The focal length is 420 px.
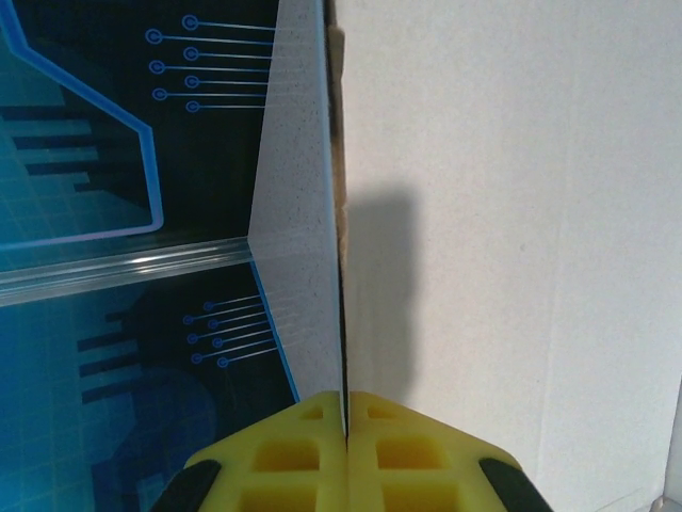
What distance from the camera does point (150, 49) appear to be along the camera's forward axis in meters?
0.47

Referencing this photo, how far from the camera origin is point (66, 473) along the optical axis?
1.859 feet

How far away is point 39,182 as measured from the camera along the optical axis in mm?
558

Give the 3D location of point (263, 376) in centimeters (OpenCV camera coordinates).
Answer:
(-13.5, 19.7, 71.2)

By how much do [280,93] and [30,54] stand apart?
0.853 ft

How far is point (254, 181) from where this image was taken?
2.312 feet

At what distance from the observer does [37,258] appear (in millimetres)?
668

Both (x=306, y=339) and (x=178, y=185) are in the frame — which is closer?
(x=306, y=339)

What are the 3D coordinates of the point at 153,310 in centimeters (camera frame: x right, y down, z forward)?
(-32.8, 8.8, 72.2)

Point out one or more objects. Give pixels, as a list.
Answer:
- box panel (502, 213)

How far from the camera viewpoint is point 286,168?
0.51 meters

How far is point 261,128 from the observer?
24.25 inches

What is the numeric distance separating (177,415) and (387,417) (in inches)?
25.85

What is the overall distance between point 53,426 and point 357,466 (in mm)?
706

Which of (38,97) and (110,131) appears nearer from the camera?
(38,97)

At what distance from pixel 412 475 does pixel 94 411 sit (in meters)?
0.70

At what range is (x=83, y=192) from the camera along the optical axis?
1.957ft

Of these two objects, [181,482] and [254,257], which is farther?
[254,257]
